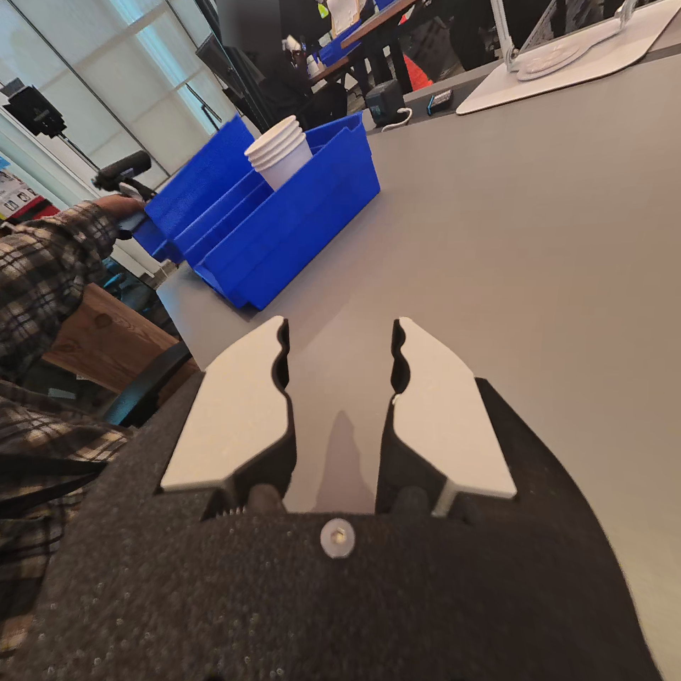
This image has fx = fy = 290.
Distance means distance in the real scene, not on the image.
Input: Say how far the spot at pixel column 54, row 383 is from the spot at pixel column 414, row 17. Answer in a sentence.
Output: The spot at pixel column 414, row 17 lies at a distance from the spot at pixel column 54, row 383 of about 356 centimeters.
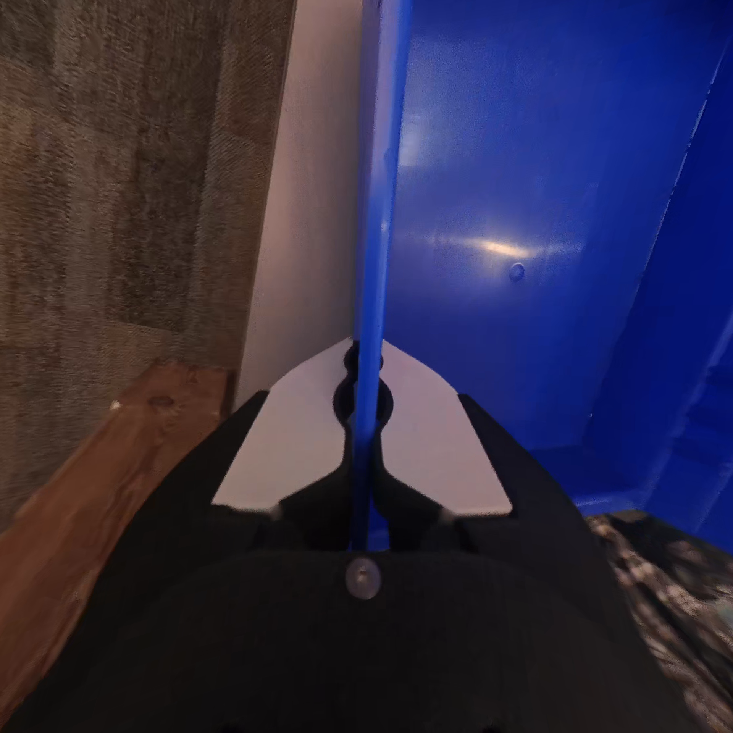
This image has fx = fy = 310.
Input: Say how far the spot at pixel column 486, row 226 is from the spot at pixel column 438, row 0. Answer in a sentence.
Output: The spot at pixel column 438, row 0 lies at a distance from the spot at pixel column 486, row 226 of about 9 centimeters.
